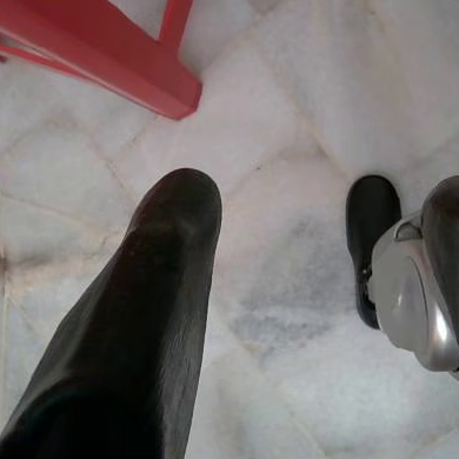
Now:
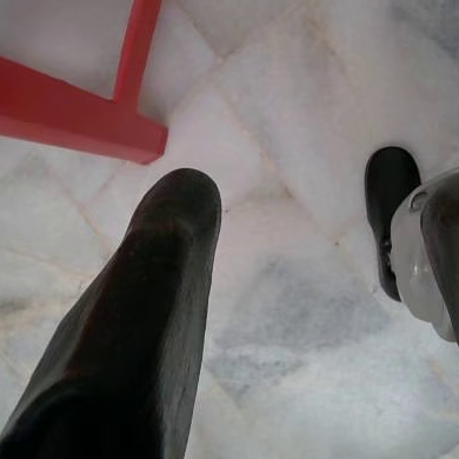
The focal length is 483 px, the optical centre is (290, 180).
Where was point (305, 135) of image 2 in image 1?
[341, 95]
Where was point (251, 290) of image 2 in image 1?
[280, 249]
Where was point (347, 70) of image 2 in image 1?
[387, 30]
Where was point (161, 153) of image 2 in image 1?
[195, 109]
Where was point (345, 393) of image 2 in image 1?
[372, 357]
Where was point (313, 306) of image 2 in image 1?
[343, 268]
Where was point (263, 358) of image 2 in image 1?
[289, 320]
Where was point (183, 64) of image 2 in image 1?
[220, 19]
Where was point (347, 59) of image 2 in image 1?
[387, 19]
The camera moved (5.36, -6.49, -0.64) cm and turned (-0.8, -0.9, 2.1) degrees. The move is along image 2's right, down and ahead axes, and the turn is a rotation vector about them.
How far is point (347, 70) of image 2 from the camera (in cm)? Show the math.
Same point in image 1: (387, 30)
Lens distortion: small
Corrected for the turn = (387, 30) rotated by (0.8, 0.9, -2.1) degrees = (390, 18)
Parallax in y = 18 − 70 = -52 px
Pixels from centre = 18 − 180 = -162 px
Depth = (focal length × move down − pixels from centre × move ahead) ÷ parallax = (483 × (-6.49) − (-162) × (-0.64)) ÷ (-52) = (-3134.67 − 103.68) ÷ (-52) = -3238.35 ÷ (-52) = 62.3 cm
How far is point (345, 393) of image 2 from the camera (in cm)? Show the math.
Same point in image 1: (372, 357)
Lens distortion: small
Corrected for the turn = (372, 357) rotated by (0.8, 0.9, -2.1) degrees = (386, 347)
Parallax in y = 347 − 393 = -46 px
Pixels from centre = 347 − 180 = 167 px
Depth = (focal length × move down − pixels from centre × move ahead) ÷ parallax = (483 × (-6.49) − 167 × (-0.64)) ÷ (-46) = (-3134.67 − (-106.88)) ÷ (-46) = -3027.79 ÷ (-46) = 65.8 cm
